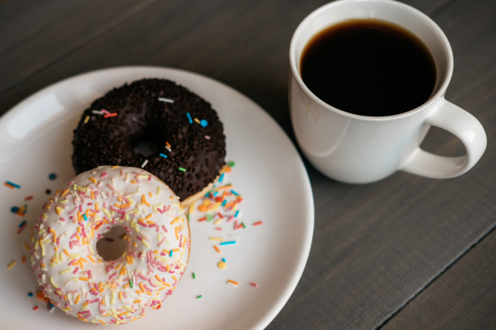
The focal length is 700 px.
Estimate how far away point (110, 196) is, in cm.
37.3
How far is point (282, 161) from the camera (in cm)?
42.3
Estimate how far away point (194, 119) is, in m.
0.41
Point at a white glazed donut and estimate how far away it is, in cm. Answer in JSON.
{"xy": [89, 223], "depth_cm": 37.1}
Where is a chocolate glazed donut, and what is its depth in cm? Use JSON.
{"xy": [158, 129], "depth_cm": 41.8}
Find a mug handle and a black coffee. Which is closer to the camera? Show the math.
Mug handle: at (459, 130), depth ≈ 36.4 cm
Black coffee: at (369, 68), depth ≈ 40.2 cm
Depths: 36.4 < 40.2
Closer: mug handle
